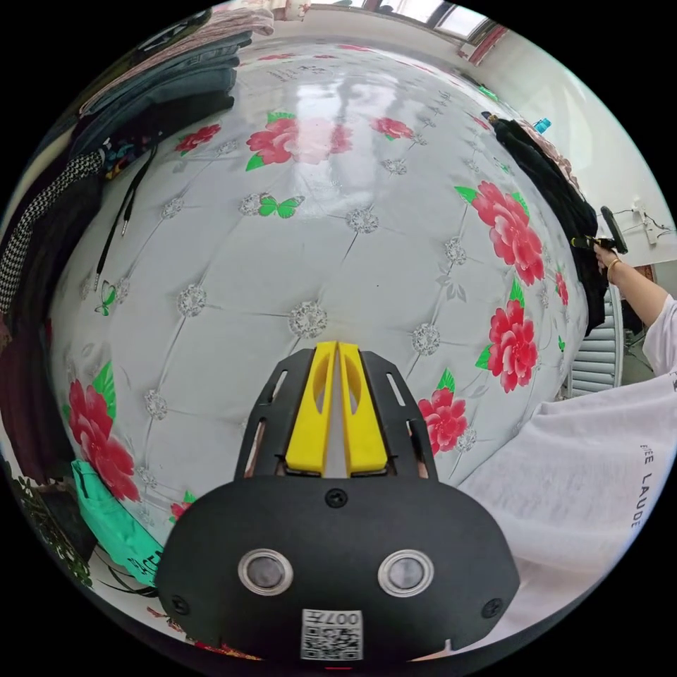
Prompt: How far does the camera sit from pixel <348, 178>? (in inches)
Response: About 6.8 inches

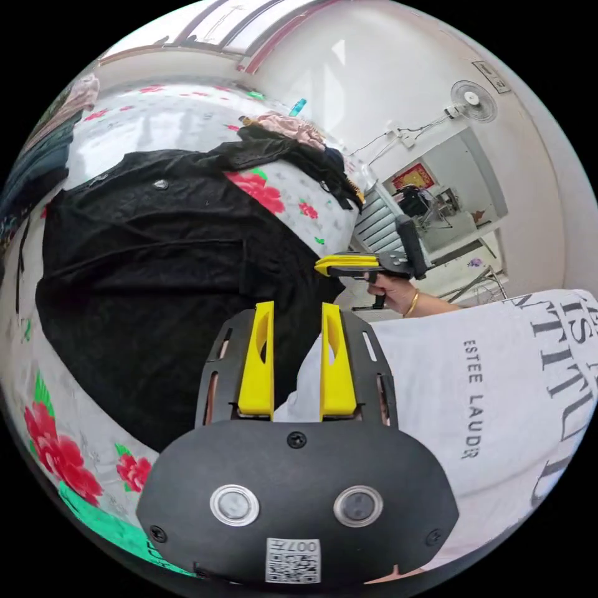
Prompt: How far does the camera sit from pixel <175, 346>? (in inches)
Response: About 7.9 inches

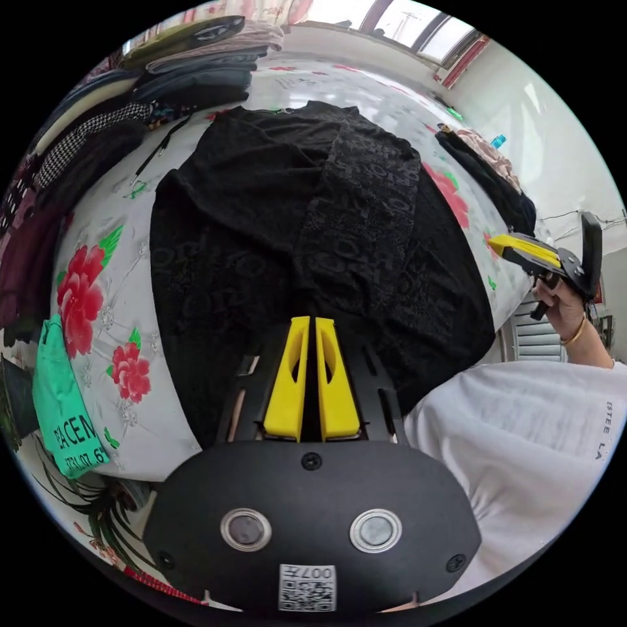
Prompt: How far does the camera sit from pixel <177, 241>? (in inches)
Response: About 6.8 inches

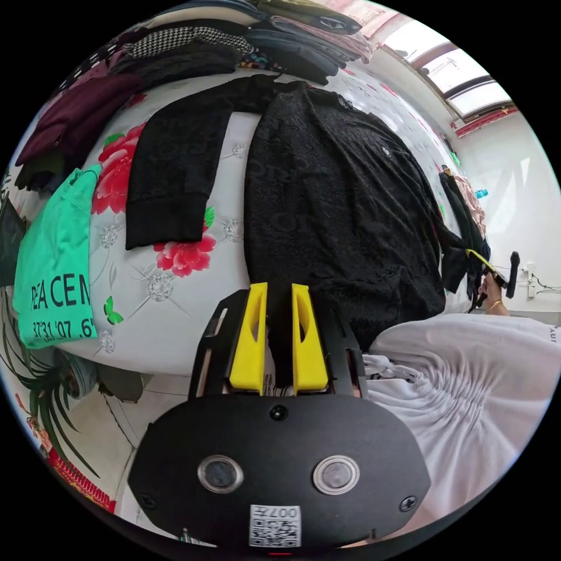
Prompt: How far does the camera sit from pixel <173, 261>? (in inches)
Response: About 6.2 inches

